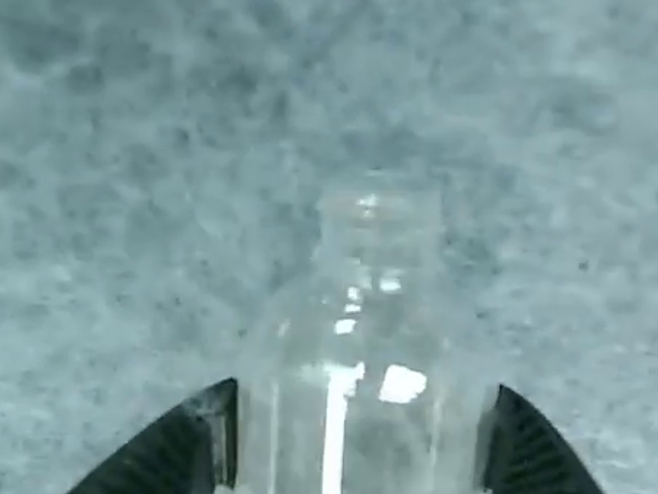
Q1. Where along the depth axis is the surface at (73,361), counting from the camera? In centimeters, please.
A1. About 13.7 centimeters

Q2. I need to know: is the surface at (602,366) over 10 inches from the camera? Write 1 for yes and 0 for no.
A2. 0

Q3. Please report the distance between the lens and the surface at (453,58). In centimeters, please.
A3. About 10.1 centimeters

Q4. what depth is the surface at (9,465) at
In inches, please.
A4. About 6.1 inches

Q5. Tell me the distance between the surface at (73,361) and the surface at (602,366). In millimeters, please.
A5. About 107 millimeters

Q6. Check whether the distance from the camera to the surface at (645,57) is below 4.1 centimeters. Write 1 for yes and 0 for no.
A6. 0

